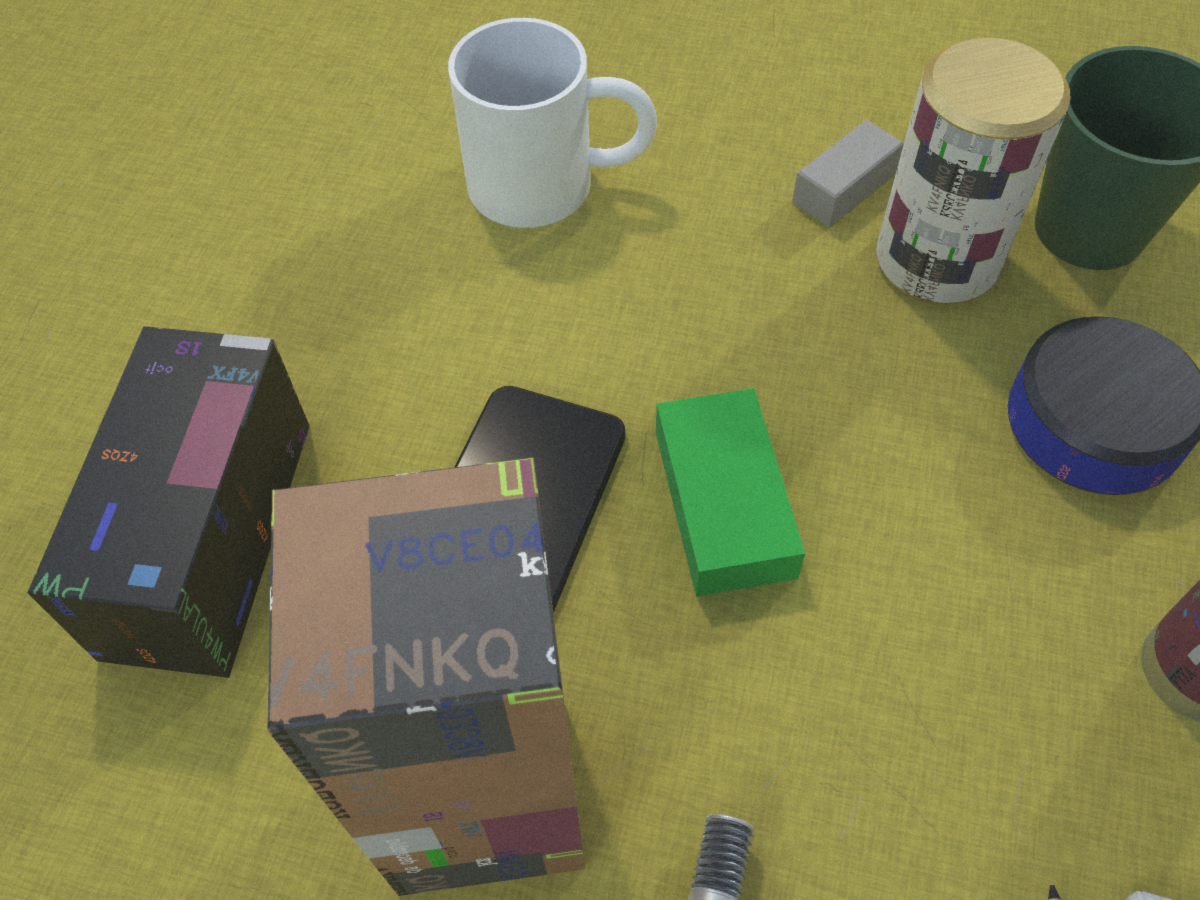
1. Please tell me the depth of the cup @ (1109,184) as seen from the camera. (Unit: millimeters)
~562 mm
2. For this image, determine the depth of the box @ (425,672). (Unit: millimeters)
~295 mm
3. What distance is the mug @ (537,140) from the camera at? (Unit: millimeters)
~593 mm
